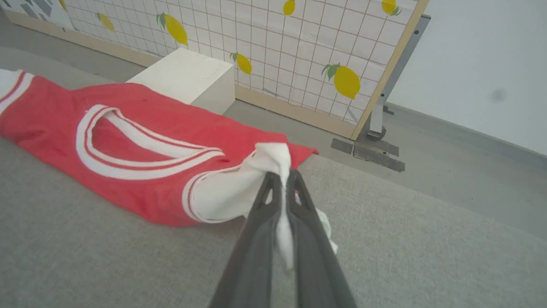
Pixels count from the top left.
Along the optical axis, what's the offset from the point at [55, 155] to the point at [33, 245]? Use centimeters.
About -4.9 cm

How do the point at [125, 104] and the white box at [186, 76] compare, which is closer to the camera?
The point at [125, 104]

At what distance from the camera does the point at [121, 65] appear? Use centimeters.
About 97.9 cm

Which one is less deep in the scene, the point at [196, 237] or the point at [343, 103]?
The point at [196, 237]

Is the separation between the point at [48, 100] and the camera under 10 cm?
No

